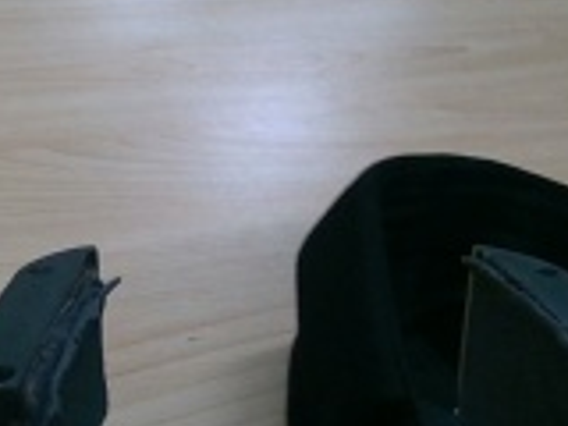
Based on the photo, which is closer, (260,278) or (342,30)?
(260,278)

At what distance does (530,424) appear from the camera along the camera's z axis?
0.085 metres

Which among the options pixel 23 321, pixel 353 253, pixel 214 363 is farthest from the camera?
pixel 214 363

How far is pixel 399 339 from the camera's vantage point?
0.558 feet

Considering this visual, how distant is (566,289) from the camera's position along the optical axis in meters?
0.090

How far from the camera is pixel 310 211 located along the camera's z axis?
1.033 feet

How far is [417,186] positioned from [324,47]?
20.6 cm

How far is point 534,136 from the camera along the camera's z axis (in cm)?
40.2

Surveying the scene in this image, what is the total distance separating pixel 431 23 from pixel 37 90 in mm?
247

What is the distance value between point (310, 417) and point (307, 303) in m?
0.031

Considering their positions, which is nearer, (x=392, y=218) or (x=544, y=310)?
(x=544, y=310)

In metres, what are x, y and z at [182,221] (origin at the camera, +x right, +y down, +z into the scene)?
(-0.039, 0.004, 0.291)

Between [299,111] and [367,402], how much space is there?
22.4 cm

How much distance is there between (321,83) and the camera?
0.391 meters

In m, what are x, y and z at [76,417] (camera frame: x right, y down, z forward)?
(-0.023, 0.022, 0.081)

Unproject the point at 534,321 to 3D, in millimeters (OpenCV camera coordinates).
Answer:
(27, 12, 86)

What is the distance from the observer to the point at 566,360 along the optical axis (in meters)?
0.080

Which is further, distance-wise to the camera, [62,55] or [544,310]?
[62,55]

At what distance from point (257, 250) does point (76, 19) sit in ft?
0.565

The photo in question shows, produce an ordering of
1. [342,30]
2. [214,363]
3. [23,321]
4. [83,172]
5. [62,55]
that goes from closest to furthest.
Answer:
[23,321], [214,363], [83,172], [62,55], [342,30]

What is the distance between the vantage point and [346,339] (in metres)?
0.177

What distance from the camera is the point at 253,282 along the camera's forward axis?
277 millimetres
